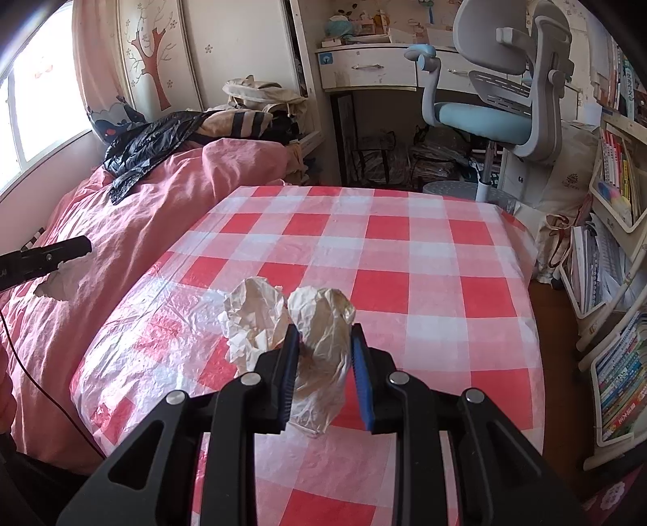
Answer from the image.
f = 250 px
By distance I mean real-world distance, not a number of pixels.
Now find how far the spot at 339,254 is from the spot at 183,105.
approx. 142.3 centimeters
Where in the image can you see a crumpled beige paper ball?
324,324
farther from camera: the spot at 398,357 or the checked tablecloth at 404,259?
the checked tablecloth at 404,259
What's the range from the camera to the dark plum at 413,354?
not in frame
